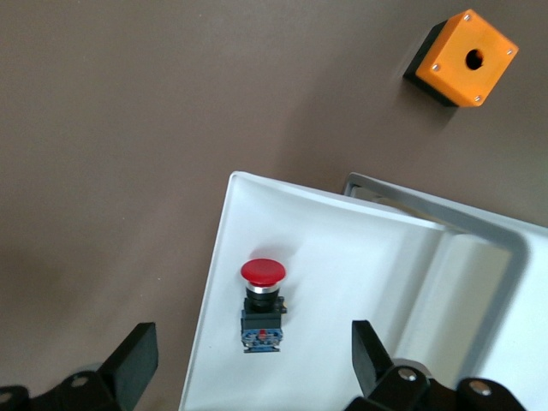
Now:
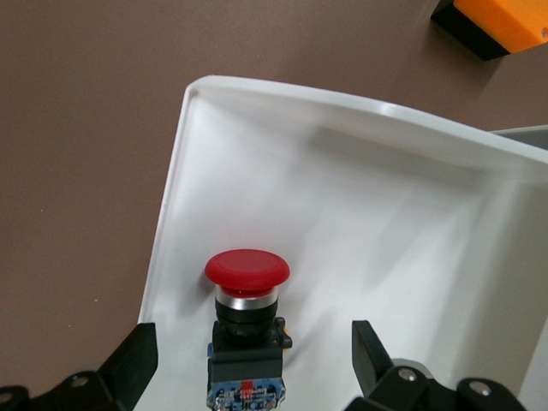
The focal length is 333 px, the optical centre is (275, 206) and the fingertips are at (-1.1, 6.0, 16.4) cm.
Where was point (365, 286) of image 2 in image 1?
[333, 279]
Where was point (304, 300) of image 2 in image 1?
[296, 287]
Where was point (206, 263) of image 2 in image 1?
[241, 267]
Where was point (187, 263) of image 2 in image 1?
[231, 266]
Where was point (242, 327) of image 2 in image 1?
[260, 301]
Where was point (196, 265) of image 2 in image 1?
[235, 267]
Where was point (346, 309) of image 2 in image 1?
[321, 291]
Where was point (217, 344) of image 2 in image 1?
[246, 310]
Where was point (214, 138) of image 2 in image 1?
[246, 198]
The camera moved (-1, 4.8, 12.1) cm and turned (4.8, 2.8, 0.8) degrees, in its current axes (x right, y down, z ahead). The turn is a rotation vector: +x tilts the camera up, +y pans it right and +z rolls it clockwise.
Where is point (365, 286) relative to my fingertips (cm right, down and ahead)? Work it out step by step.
Same point in image 1: (333, 279)
Lens distortion: small
Without the rotation = (333, 279) rotated by (-4.8, -2.8, -0.8) degrees = (319, 307)
Disparity in x = 319 − 365 = -46 px
Pixels from centre = 319 − 275 = 44 px
Depth = (focal length × move right − pixels from centre × move ahead) ÷ disparity = (333 × (-1) − 44 × 12.1) ÷ (-46) = (-333 − 532.4) ÷ (-46) = -865.4 ÷ (-46) = 18.8 cm
Right of the camera = (x − centre x) × depth ÷ focal length = (365 − 275) × 18.8 ÷ 333 = 5.1 cm
Down from the camera = (y − centre y) × depth ÷ focal length = (286 − 206) × 18.8 ÷ 333 = 4.5 cm
From the fingertips = (right, down, depth) − fingertips = (5.1, 4.5, 18.8) − (-1.1, 6.0, 16.4) = (6.2, -1.5, 2.4) cm
Between the fingers? no
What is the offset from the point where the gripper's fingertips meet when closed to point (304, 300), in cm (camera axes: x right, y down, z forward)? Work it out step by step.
Same point in image 1: (296, 287)
Lens distortion: small
Without the rotation = (296, 287) rotated by (-4.8, -2.8, -0.8) degrees = (281, 317)
Disparity in x = 281 − 304 = -23 px
Pixels from centre = 281 − 275 = 6 px
Depth = (focal length × move right − pixels from centre × move ahead) ÷ disparity = (333 × (-1) − 6 × 12.1) ÷ (-23) = (-333 − 72.6) ÷ (-23) = -405.6 ÷ (-23) = 17.6 cm
Right of the camera = (x − centre x) × depth ÷ focal length = (304 − 275) × 17.6 ÷ 333 = 1.5 cm
Down from the camera = (y − centre y) × depth ÷ focal length = (300 − 206) × 17.6 ÷ 333 = 5.0 cm
From the fingertips = (right, down, depth) − fingertips = (1.5, 5.0, 17.6) − (-1.1, 6.0, 16.4) = (2.6, -1.0, 1.2) cm
Between the fingers? maybe
